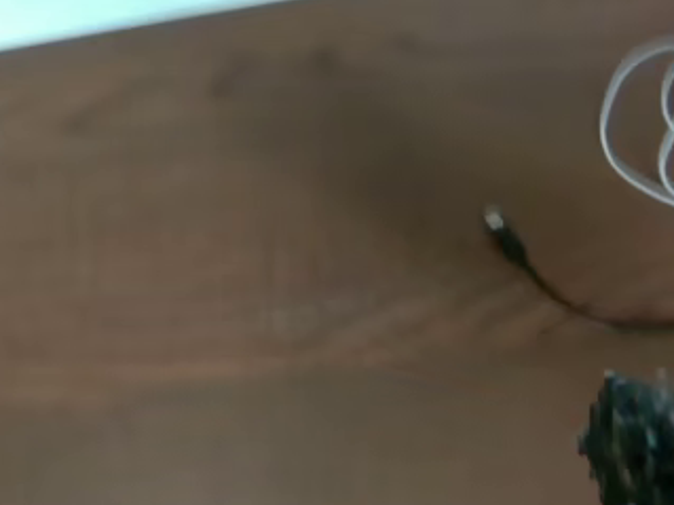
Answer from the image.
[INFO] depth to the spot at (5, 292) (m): 0.513
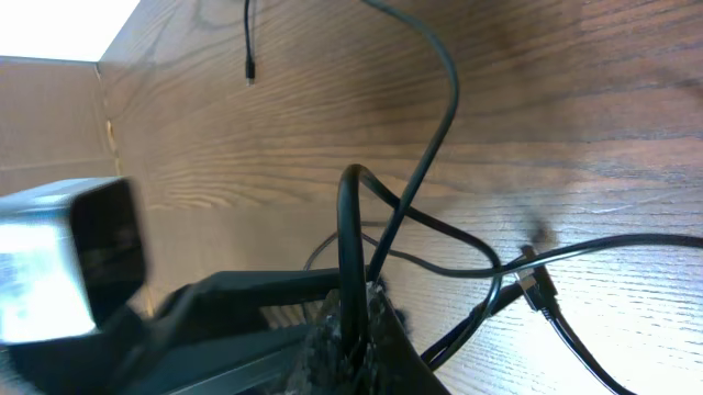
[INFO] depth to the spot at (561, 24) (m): 0.194
